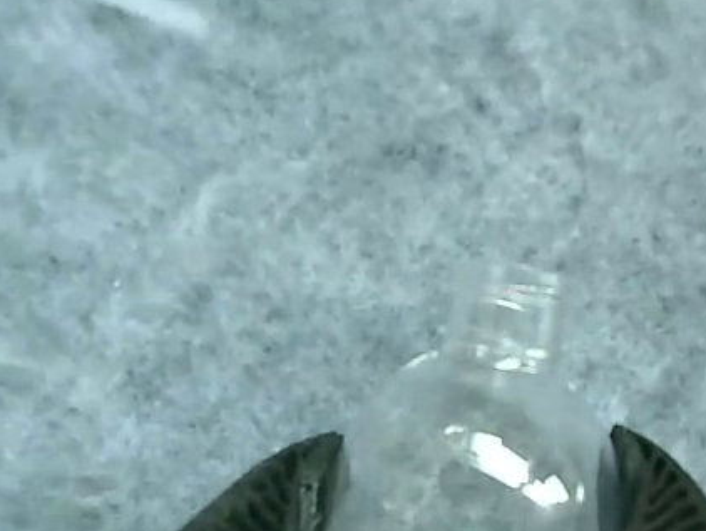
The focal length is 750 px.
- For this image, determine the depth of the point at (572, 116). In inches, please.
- That's 4.9 inches.
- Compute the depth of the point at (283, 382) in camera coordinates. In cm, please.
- 12.7 centimeters, roughly.
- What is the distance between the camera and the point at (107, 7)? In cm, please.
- Roughly 12.7 centimeters.
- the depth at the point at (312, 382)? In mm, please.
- Approximately 126 millimeters.
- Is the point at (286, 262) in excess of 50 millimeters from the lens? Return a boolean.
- true
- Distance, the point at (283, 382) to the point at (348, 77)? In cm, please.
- Straight line: 5.1 centimeters.
